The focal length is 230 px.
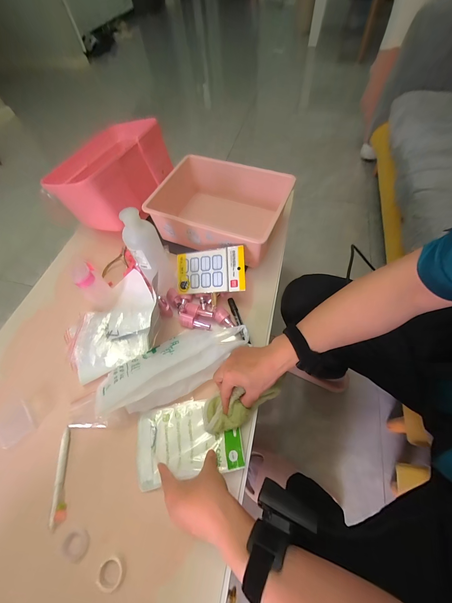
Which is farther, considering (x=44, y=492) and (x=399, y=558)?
(x=44, y=492)

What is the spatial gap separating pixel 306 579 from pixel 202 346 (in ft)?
1.008

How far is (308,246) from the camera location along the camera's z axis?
1.188 meters

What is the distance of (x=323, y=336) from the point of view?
1.092 feet

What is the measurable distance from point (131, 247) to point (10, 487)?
452 millimetres

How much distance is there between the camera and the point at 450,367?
332mm

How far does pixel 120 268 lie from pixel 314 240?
0.963 meters

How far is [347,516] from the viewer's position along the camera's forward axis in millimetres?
593

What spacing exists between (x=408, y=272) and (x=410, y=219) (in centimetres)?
45.9

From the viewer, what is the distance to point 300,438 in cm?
70.3

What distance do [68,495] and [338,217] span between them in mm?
1411

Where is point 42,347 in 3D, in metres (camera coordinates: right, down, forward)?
(-0.410, 0.104, 0.523)

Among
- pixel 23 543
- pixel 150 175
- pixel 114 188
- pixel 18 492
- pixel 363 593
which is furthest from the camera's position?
pixel 150 175

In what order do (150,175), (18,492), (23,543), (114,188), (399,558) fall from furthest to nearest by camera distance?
(150,175)
(114,188)
(18,492)
(23,543)
(399,558)

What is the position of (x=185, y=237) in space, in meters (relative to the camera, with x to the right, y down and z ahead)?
(-0.102, -0.161, 0.589)

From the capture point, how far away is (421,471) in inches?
17.99

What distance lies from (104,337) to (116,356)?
0.052m

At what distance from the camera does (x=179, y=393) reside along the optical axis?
1.394 feet

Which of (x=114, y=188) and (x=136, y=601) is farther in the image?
(x=114, y=188)

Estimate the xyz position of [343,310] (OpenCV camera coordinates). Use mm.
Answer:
(161, 12, 321)

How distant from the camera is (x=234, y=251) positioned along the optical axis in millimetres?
506

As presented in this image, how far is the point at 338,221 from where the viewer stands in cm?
122.3

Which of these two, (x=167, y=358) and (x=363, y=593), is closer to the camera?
(x=363, y=593)
